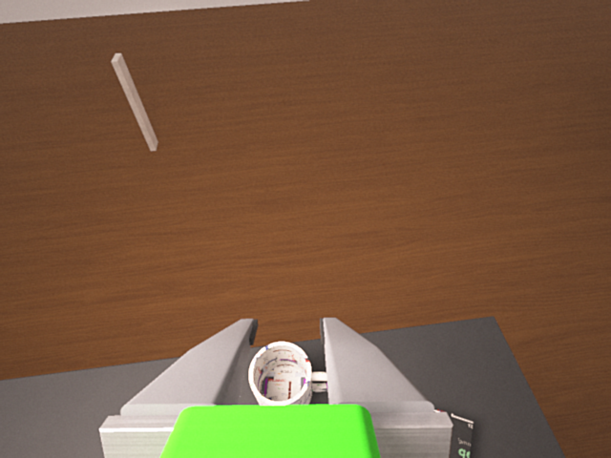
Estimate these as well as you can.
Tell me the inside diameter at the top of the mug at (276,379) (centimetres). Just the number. 6.8
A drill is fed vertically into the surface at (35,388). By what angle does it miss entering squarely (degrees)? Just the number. 0
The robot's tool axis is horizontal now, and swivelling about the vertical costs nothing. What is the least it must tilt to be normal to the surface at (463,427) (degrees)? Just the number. 75
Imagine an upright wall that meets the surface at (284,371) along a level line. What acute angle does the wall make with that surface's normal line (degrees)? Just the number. 0
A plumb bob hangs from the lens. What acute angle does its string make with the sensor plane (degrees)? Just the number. 50
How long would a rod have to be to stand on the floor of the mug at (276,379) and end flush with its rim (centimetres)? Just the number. 7.4
